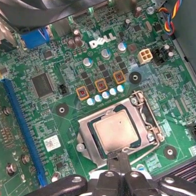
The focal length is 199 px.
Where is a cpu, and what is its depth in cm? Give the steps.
Location: (116, 132)
Edges: (99, 139), (132, 124)
Size in pixels = sqrt((132 - 99)**2 + (139 - 124)**2) = 36 px
Physical size ~ 3.2 cm
Depth = focal length * physical size / size in pixels = 199 * 3.2 / 36 = 17.7 cm
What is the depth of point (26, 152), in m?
0.163
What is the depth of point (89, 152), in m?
0.178
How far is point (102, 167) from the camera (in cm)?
17.5
